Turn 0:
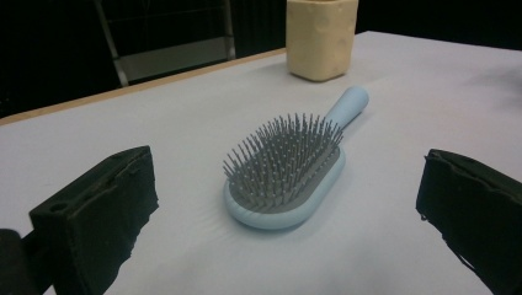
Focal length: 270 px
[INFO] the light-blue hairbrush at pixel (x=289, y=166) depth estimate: 18.9 cm
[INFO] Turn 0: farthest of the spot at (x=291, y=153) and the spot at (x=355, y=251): The spot at (x=291, y=153)
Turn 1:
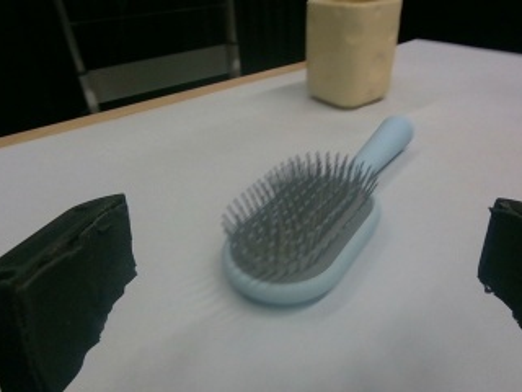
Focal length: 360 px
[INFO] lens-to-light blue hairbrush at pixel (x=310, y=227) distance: 19.4 cm
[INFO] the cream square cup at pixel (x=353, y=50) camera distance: 36.9 cm
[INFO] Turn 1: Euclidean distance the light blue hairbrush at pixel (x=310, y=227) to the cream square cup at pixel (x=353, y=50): 25.5 cm
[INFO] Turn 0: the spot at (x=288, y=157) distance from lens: 19.6 cm
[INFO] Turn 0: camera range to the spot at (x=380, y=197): 20.7 cm
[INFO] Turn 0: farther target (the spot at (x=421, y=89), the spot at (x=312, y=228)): The spot at (x=421, y=89)
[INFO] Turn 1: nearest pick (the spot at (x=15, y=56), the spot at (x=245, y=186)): The spot at (x=245, y=186)
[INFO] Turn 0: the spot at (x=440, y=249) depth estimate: 16.8 cm
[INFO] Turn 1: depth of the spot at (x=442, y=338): 16.9 cm
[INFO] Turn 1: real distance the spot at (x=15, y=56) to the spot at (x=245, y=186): 154.2 cm
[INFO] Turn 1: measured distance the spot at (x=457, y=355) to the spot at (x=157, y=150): 30.1 cm
